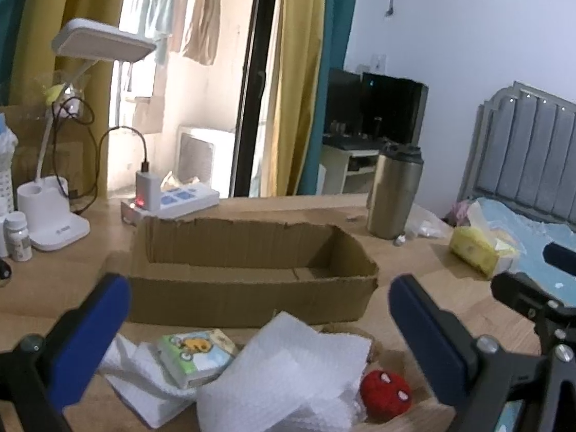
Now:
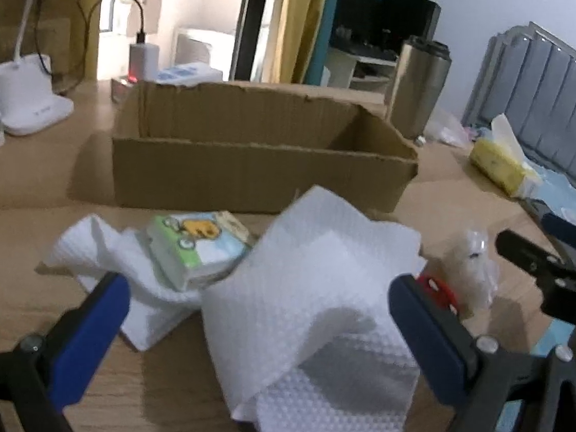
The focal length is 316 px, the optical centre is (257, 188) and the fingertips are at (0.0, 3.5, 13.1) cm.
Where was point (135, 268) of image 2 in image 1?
[149, 371]
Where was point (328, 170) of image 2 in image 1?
[296, 294]
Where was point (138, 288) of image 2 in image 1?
[150, 386]
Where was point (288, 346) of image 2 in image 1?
[249, 425]
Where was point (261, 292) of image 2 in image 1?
[232, 391]
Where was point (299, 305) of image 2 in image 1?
[258, 399]
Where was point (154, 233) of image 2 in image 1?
[162, 347]
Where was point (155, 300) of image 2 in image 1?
[164, 394]
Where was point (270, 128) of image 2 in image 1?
[254, 253]
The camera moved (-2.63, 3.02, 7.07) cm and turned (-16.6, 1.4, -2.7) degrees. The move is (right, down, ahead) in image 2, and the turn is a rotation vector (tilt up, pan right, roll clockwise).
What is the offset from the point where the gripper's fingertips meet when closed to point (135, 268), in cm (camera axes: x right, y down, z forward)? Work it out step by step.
Same point in image 1: (149, 371)
Lens distortion: too large to triangulate
Depth by eye: about 16.5 cm
Right of the camera: about -6.9 cm
Down from the camera: about 4.5 cm
Offset = (right, down, depth) - fingertips = (-6.9, 4.5, 16.5) - (0.0, 3.5, 13.1) = (-6.9, 1.0, 3.4) cm
Would closing now pinch that exact spot? no
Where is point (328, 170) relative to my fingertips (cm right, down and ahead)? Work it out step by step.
Same point in image 1: (296, 294)
Lens distortion: small
Without the rotation = (296, 294) rotated by (16.6, -1.4, 2.7) degrees = (284, 200)
Parallax in x = 284 - 328 = -44 px
Pixels from centre = 284 - 257 = 27 px
Depth = (focal length * move right - pixels from centre * move ahead) / parallax = (316 * (-2.63) - 27 * 7.07) / (-44) = (-831.08 - 190.89) / (-44) = -1021.97 / (-44) = 23.2 cm
Right of the camera: about 5.4 cm
Down from the camera: about -1.4 cm
Offset = (right, down, depth) - fingertips = (5.4, -1.4, 23.2) - (0.0, 3.5, 13.1) = (5.4, -4.9, 10.1) cm
Would closing now pinch that exact spot? no
